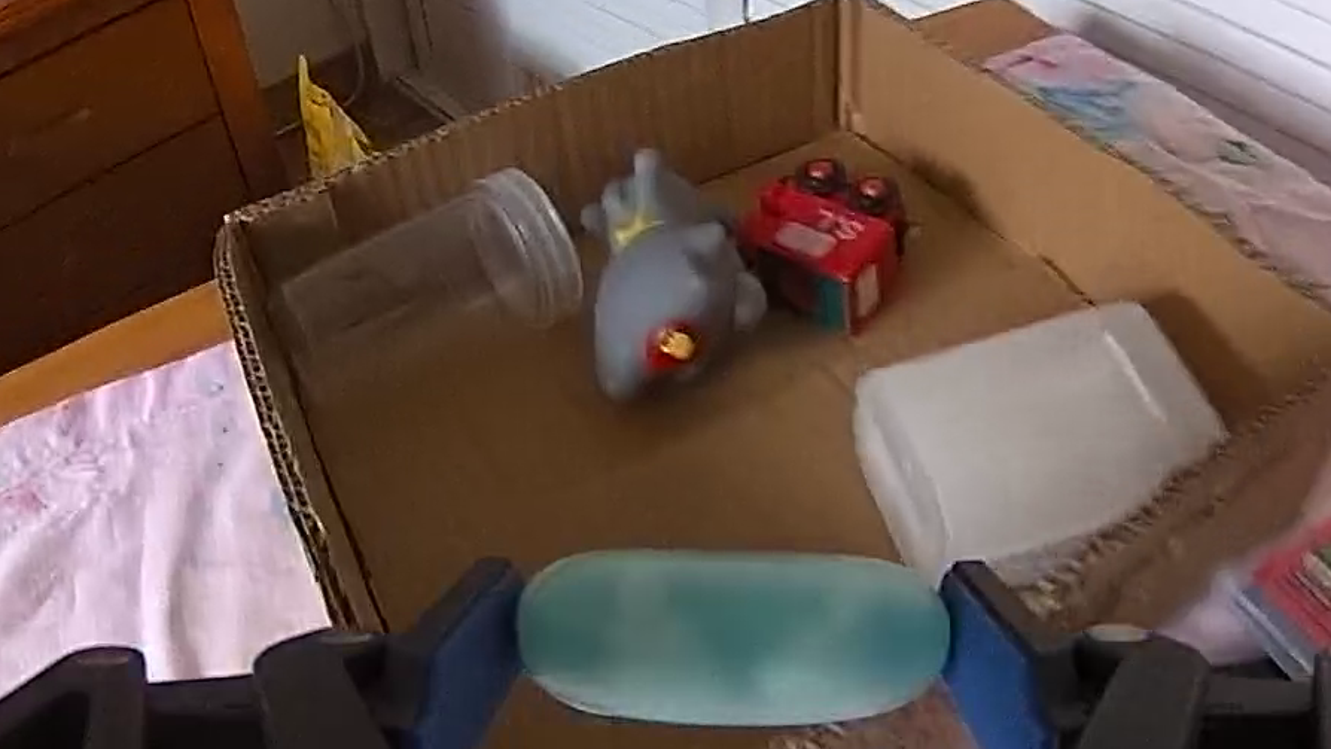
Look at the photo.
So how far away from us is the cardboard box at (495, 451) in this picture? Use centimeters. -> Somewhere near 32.9 centimeters.
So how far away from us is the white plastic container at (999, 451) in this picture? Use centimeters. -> Somewhere near 26.6 centimeters.
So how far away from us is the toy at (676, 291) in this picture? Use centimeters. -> Somewhere near 31.3 centimeters.
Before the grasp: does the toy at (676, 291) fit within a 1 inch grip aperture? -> No.
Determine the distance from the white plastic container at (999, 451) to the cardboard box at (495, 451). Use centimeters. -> Roughly 15.1 centimeters in a straight line.
